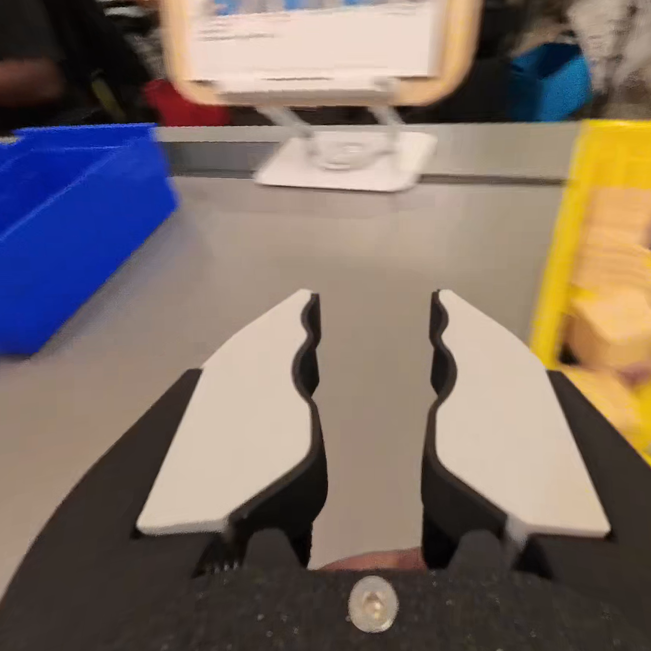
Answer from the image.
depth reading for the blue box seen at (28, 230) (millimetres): 394
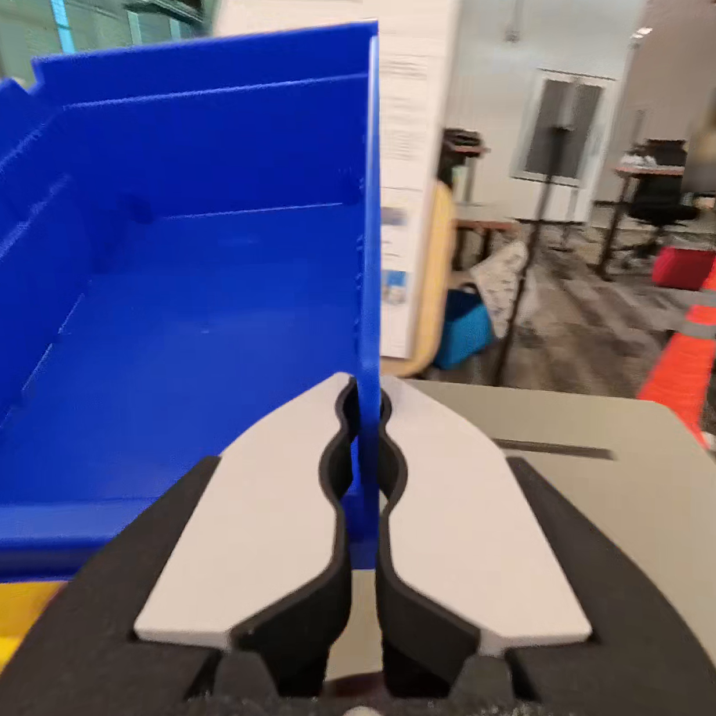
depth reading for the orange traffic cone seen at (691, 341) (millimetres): 1726
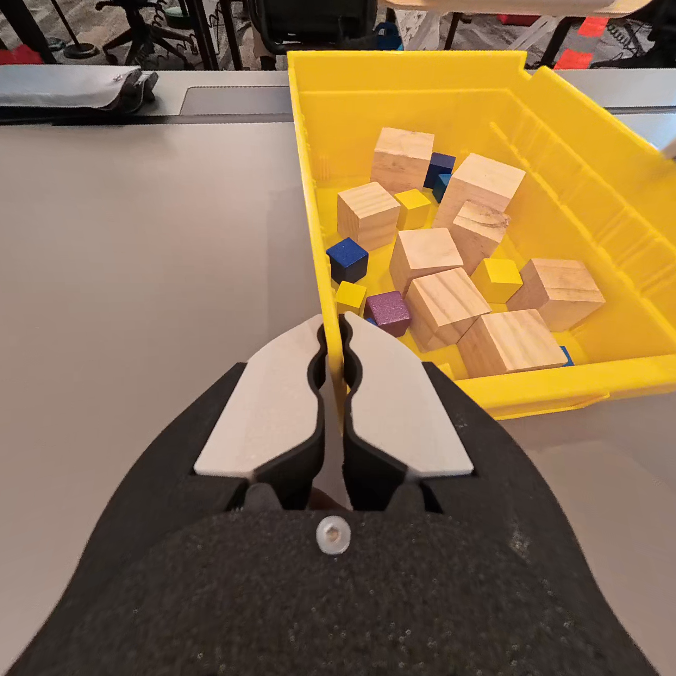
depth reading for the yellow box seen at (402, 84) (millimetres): 255
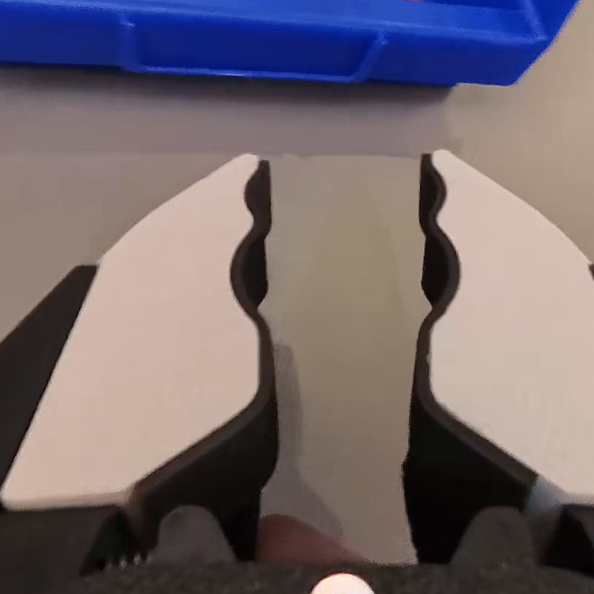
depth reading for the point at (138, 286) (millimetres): 92
